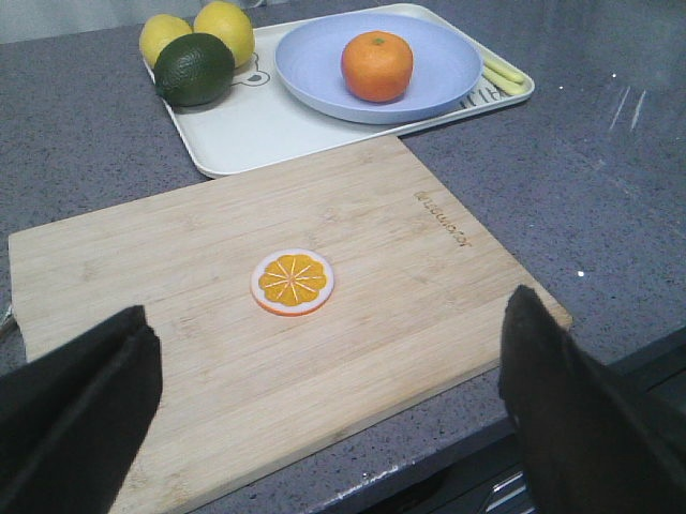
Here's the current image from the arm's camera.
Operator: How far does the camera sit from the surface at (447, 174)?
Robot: Its depth is about 0.472 m.
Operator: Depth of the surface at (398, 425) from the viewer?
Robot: The depth is 0.308 m.
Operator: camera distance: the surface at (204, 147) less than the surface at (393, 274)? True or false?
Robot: False
